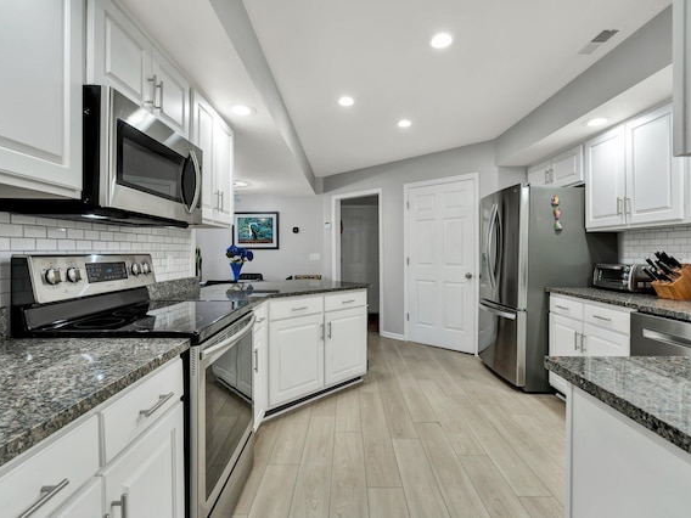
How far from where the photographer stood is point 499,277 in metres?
3.19

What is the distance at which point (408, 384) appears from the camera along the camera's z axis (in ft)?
9.99

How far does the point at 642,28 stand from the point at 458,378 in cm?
277

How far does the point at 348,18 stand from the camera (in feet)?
6.31

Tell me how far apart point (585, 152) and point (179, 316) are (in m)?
3.29

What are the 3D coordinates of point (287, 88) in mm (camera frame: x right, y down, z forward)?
(-439, -1301, 2677)

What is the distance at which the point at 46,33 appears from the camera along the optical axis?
3.33 ft

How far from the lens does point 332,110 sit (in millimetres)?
3069

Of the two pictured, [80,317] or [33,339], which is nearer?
[33,339]

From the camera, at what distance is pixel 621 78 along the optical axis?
2171 mm

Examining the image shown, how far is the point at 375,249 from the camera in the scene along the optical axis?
6.73m

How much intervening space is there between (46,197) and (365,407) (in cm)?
225

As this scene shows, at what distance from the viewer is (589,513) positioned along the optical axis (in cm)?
77

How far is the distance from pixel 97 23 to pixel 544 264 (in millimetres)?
3109

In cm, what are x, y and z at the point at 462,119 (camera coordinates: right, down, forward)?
(111, -131, 332)

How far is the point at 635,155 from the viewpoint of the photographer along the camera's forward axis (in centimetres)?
246

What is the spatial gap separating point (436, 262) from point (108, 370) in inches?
151

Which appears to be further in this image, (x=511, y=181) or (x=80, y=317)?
(x=511, y=181)

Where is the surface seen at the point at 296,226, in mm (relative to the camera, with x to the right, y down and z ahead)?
(-806, -527, 5771)

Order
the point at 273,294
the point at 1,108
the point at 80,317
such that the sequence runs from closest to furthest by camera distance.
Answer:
the point at 1,108 → the point at 80,317 → the point at 273,294

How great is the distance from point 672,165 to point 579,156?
872 millimetres

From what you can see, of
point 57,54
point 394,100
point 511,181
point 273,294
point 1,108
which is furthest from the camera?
point 511,181

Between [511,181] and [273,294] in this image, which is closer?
[273,294]
